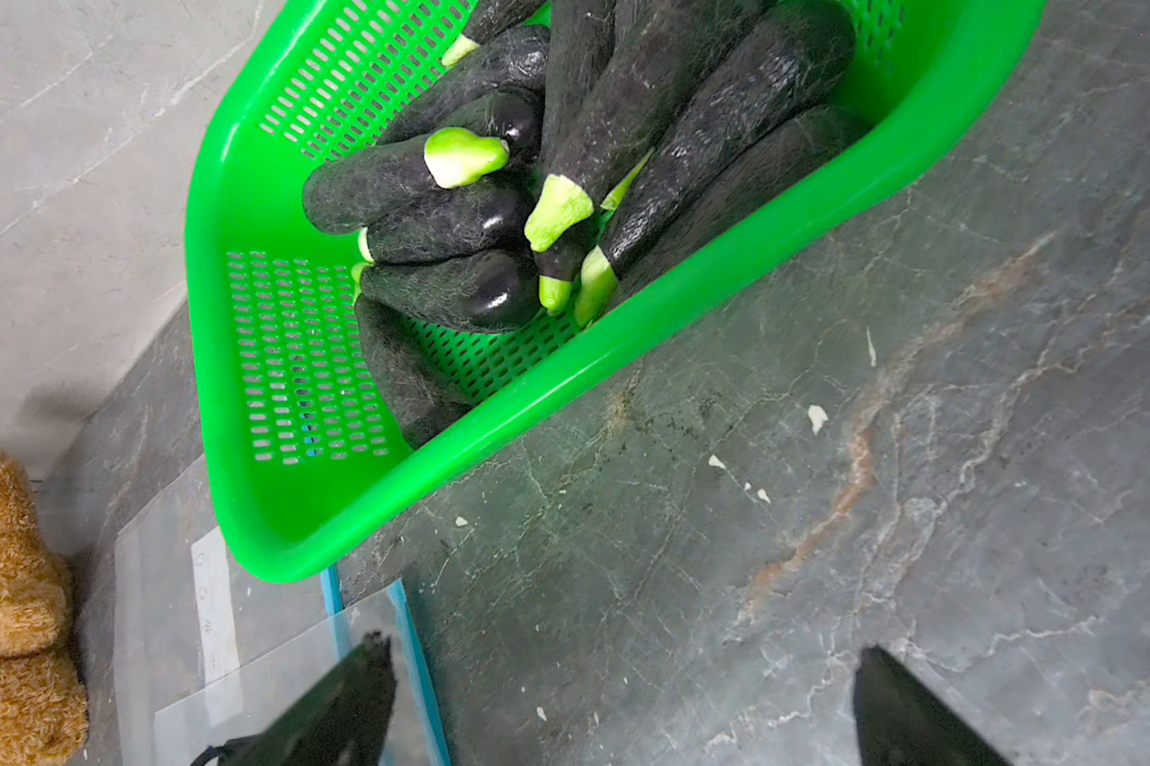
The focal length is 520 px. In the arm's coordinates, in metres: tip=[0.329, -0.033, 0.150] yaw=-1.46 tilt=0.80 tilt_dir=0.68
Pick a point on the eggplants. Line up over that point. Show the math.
Eggplants: pixel (676, 91)
Where the gripper would land: (794, 563)
Gap right in the picture ≈ -0.027 m
Gap up in the picture ≈ 0.176 m
Picture right, in the arm's axes = (cos(yaw), sin(yaw)) = (cos(-1.46), sin(-1.46)) = (0.111, -0.994)
Picture up, in the arm's axes = (-sin(yaw), cos(yaw)) = (0.994, 0.111)
Move = gap right × picture right + gap up × picture up = -0.027 × (0.111, -0.994) + 0.176 × (0.994, 0.111) = (0.172, 0.046) m
Target = tip + move = (0.329, -0.033) + (0.172, 0.046) = (0.501, 0.013) m
Length of the move = √(0.172² + 0.046²) = 0.178 m
Lined up already (within 0.02 m)? 0.178 ≥ 0.02, so no
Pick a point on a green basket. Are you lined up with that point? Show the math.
Green basket: pixel (981, 68)
Where the gripper would land: (794, 563)
Gap right in the picture ≈ 0.068 m
Gap up in the picture ≈ 0.118 m
Picture right, in the arm's axes = (cos(yaw), sin(yaw)) = (cos(-1.46), sin(-1.46)) = (0.111, -0.994)
Picture up, in the arm's axes = (-sin(yaw), cos(yaw)) = (0.994, 0.111)
Move = gap right × picture right + gap up × picture up = 0.068 × (0.111, -0.994) + 0.118 × (0.994, 0.111) = (0.125, -0.054) m
Target = tip + move = (0.329, -0.033) + (0.125, -0.054) = (0.454, -0.087) m
Length of the move = √(0.125² + (-0.054)²) = 0.136 m
Lined up (within 0.02 m)? 0.136 ≥ 0.02, so no
